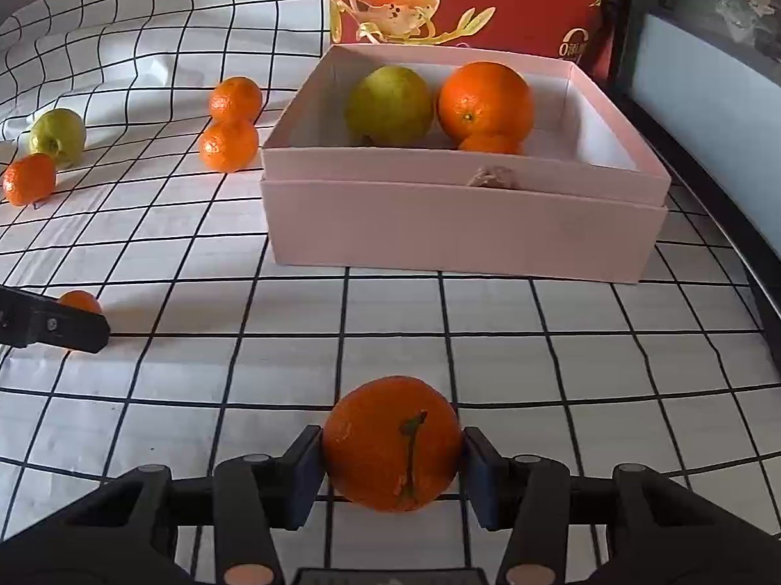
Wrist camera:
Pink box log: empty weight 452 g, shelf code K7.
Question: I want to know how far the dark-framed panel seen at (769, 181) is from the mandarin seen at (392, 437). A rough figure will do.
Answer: 254 mm

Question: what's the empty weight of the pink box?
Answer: The pink box weighs 452 g empty.

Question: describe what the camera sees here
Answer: A black gripper holds an orange citrus fruit over a white cloth with black grid lines, with a pink box of fruit behind it and more orange and green fruit off to the left.

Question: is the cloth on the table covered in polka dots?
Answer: No, the cloth is white with a black grid pattern.

